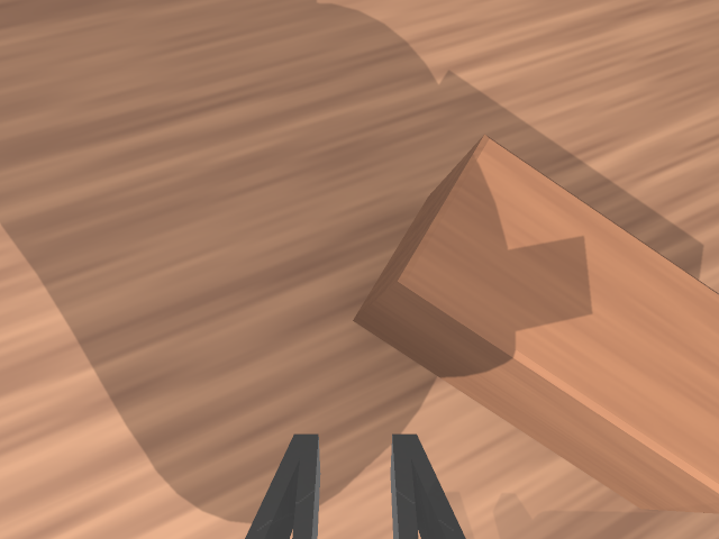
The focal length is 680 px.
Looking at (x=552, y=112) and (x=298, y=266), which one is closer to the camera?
(x=298, y=266)

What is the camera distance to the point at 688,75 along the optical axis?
0.268 metres

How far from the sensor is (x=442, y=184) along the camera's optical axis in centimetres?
20.2

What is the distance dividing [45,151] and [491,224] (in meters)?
0.127

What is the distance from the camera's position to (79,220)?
0.191 metres

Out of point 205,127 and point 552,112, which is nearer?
point 205,127

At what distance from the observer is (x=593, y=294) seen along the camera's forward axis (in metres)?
0.173

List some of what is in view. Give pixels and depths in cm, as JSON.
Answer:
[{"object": "block", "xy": [584, 338], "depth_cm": 16.8}]

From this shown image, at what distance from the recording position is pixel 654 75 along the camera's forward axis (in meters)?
0.263

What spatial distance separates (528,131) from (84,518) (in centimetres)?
18.4

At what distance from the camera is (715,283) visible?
24.2cm

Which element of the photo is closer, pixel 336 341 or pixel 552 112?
pixel 336 341

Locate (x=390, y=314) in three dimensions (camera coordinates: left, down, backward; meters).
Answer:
(-0.008, 0.012, -0.182)

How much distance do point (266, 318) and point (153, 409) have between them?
40mm

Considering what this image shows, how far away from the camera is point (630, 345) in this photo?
171 mm

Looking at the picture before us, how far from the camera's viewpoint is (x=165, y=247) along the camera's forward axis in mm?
195

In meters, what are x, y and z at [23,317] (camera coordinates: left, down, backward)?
(0.089, 0.013, -0.180)

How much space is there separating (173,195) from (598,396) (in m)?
0.129
